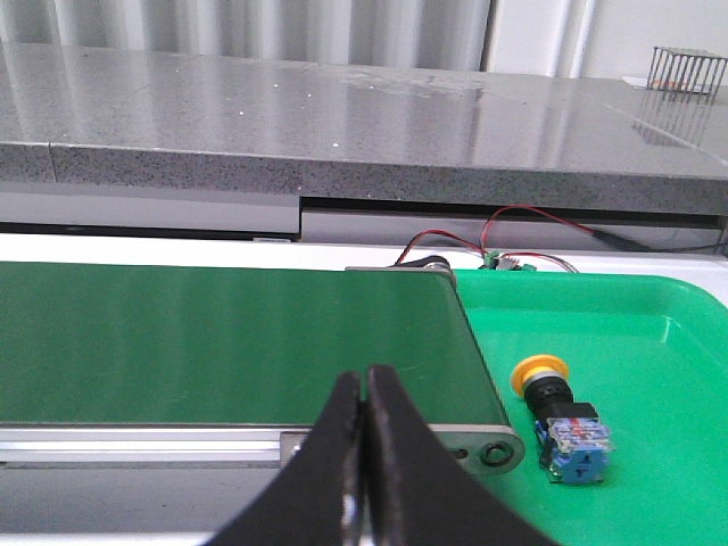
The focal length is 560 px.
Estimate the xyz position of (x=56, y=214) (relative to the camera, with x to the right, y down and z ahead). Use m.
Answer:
(-0.301, -0.045, 0.560)

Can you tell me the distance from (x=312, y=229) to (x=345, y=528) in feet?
1.738

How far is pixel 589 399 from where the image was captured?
387mm

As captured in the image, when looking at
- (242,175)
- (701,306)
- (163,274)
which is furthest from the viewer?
(242,175)

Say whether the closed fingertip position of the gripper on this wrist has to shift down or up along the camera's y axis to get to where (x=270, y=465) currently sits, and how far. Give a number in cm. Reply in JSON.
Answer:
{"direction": "down", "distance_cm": 6.6}

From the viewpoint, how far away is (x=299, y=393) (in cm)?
28.1

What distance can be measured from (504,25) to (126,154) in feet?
2.610

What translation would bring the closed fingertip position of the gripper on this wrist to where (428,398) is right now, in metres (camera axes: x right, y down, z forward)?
(0.031, 0.038, 0.167)

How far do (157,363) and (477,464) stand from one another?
169 millimetres

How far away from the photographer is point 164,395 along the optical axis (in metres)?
0.274

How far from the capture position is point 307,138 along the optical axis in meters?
0.593

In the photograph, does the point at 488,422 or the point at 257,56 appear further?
the point at 257,56

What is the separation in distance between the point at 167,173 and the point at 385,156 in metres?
0.209

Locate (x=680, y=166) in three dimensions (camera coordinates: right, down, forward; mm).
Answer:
(333, -97, 587)

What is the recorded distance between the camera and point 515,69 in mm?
1093

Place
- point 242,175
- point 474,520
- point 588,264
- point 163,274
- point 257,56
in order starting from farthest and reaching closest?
point 257,56, point 588,264, point 242,175, point 163,274, point 474,520

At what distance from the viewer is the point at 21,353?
29.5cm

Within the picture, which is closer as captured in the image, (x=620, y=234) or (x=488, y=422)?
(x=488, y=422)

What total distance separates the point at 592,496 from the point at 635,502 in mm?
23

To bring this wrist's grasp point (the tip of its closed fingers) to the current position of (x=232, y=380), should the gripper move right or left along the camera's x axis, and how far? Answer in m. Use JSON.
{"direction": "left", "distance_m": 0.068}

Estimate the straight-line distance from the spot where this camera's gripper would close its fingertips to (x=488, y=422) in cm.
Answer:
17.1

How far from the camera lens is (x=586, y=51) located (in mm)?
1090

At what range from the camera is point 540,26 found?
105.8cm

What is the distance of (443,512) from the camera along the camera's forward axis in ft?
0.215

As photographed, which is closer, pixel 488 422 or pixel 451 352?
pixel 488 422

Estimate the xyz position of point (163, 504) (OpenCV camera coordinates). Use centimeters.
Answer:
(-9.6, 12.0, 27.6)

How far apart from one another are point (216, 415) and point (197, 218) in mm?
346
